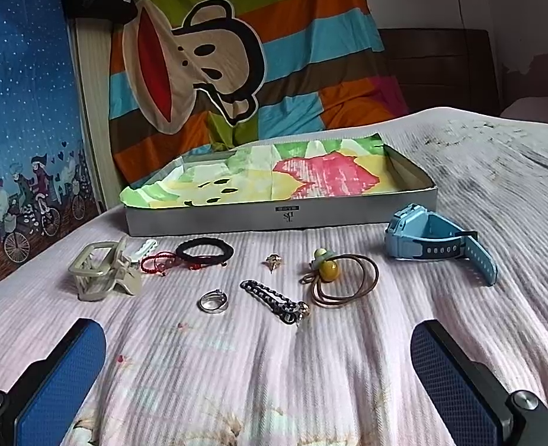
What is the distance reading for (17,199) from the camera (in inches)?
34.05

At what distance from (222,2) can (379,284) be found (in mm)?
1762

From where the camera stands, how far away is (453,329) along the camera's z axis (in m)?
0.214

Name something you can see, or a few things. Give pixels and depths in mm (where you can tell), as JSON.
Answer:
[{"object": "shallow grey box", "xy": [282, 214], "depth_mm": 370}, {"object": "black bracelet", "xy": [205, 251]}, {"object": "pink striped bedspread", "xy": [531, 267], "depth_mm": 235}, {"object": "silver ring", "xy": [212, 302]}, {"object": "dark chain", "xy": [272, 300]}, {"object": "yellow bead", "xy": [327, 269], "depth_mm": 304}]

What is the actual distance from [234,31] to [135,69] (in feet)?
1.665

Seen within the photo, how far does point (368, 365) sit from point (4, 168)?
3.455ft

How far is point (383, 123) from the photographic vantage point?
0.706 meters

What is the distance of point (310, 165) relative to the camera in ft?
1.853

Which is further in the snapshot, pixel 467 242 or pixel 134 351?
pixel 467 242

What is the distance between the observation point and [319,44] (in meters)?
1.527

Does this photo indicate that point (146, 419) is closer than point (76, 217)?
Yes

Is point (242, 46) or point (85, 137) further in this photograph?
point (242, 46)

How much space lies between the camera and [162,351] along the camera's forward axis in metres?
0.215

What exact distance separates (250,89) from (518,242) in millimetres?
1494

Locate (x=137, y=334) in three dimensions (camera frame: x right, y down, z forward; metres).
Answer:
(-0.094, 0.078, 0.233)

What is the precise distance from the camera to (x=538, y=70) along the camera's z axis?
1216 mm

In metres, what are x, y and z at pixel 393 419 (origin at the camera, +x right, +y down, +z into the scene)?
(0.062, 0.100, 0.160)

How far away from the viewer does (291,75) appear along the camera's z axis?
1.560 meters
